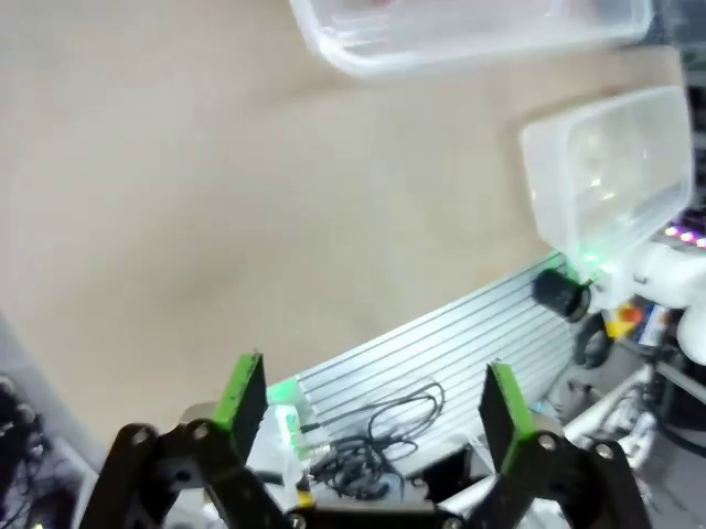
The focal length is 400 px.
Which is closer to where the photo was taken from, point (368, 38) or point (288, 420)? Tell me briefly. Point (368, 38), by the look of it.
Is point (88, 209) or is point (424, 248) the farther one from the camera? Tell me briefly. Point (424, 248) is deeper.
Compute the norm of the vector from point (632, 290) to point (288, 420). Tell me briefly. They're about 70.7cm apart.
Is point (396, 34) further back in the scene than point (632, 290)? No
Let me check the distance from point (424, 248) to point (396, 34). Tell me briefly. About 26.1cm, straight-line.
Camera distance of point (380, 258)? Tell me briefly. Somewhere near 48.1cm.
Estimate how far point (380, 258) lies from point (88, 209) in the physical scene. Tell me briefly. It's about 34.1cm.
